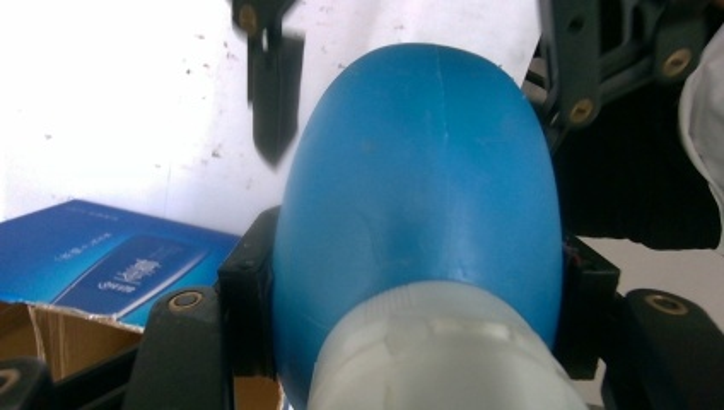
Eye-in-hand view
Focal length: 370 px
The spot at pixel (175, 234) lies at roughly 34.0 cm from the camera.
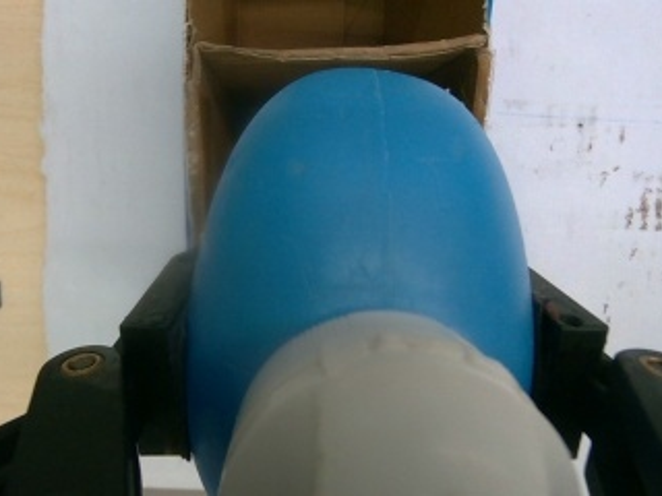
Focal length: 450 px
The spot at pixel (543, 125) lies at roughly 32.6 cm from the camera.
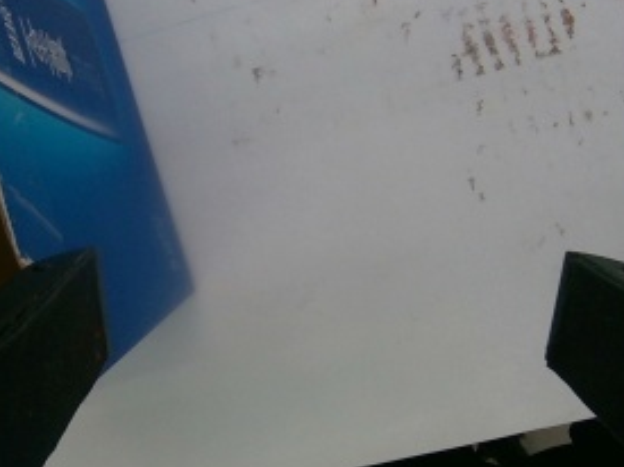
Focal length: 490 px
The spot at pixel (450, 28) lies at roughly 29.2 cm from the camera.
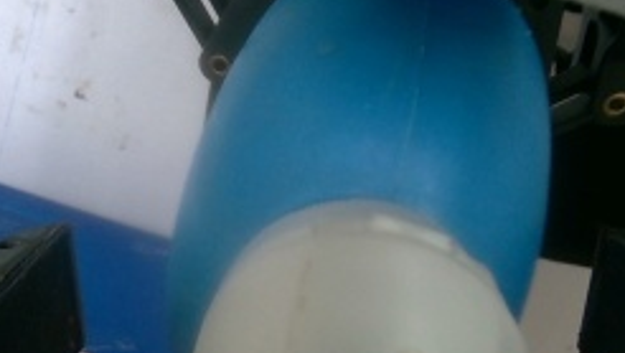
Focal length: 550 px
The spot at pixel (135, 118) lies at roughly 36.0 cm from the camera.
